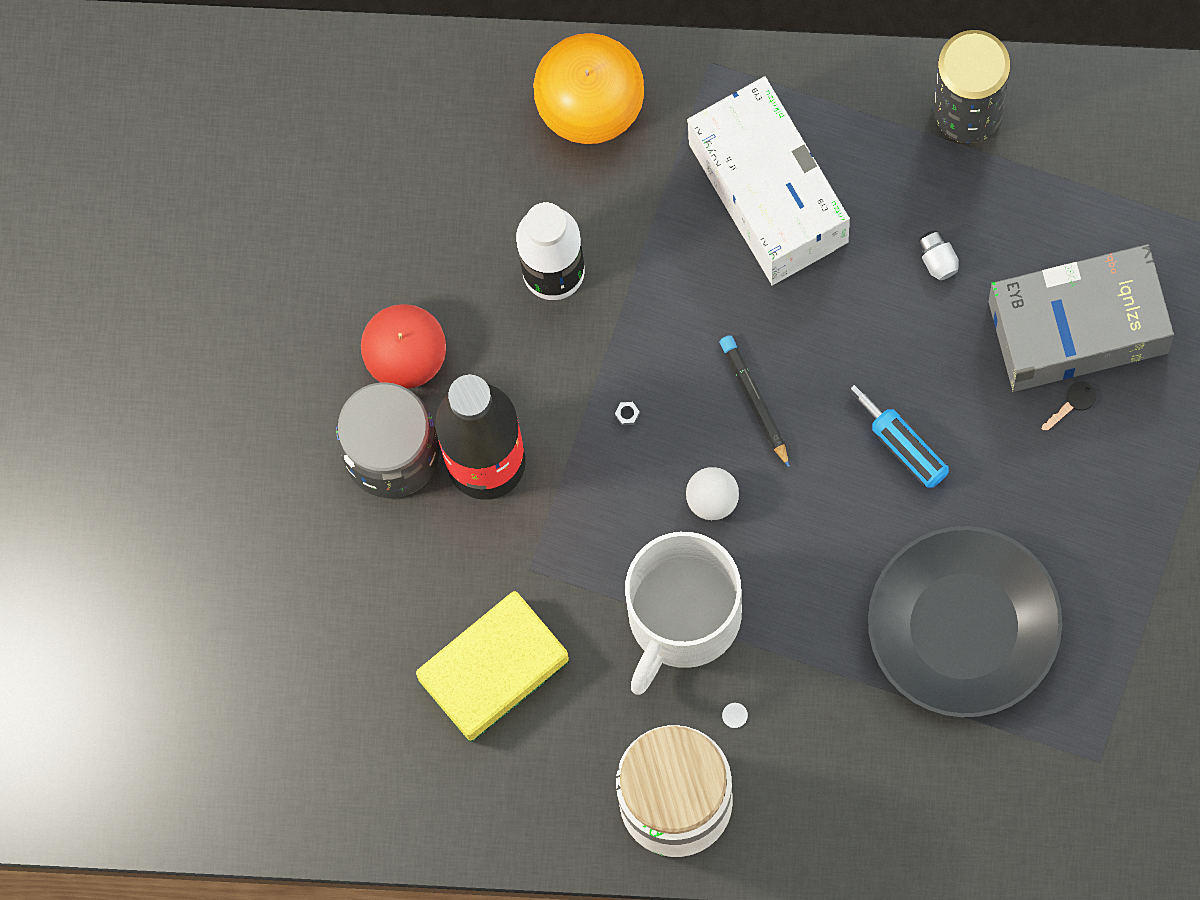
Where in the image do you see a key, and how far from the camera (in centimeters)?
(1073, 402), 411.6 centimeters

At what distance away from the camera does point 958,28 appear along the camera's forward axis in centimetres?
487.7

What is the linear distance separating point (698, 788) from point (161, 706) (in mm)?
429

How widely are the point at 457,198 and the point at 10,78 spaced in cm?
35.9

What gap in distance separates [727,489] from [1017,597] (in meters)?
0.232

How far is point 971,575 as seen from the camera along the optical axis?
13.421 feet

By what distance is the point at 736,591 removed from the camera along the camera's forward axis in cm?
405.4

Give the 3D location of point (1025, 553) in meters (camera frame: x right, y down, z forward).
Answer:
(0.318, 0.077, 4.073)

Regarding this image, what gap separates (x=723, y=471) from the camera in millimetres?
4086

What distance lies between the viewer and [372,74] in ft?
13.747

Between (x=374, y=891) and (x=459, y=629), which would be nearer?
(x=459, y=629)

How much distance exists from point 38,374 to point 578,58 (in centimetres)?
47.6

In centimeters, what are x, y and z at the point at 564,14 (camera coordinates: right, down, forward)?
(-3.2, -39.1, 490.4)

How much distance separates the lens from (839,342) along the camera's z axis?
413.5 cm

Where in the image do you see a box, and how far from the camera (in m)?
[768, 180], 4.083 m

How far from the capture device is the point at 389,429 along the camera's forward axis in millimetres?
4034

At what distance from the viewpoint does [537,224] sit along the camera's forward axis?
400.9 centimetres

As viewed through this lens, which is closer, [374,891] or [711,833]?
[711,833]
